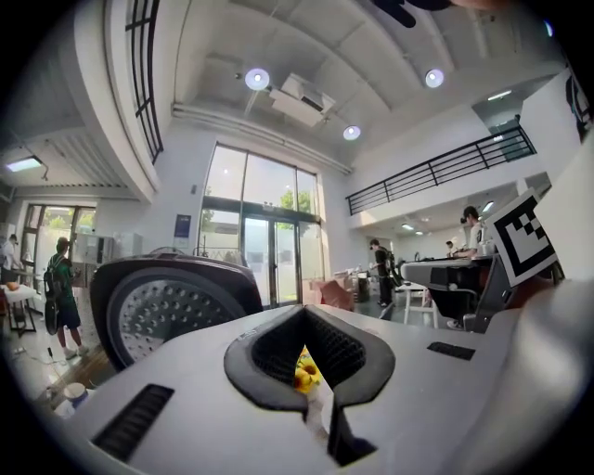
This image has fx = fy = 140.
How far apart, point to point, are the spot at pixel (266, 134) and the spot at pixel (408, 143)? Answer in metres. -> About 4.28 m
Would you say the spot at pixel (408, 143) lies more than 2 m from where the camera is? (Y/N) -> Y
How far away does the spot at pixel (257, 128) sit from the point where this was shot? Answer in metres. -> About 3.11 m
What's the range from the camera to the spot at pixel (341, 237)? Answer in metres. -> About 4.69 m
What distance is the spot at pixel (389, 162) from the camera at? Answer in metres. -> About 3.88 m
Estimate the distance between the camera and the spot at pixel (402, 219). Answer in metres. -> About 3.96 m
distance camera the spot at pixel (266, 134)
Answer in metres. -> About 3.33 m
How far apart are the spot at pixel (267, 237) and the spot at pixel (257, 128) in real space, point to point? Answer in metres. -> About 2.96 m
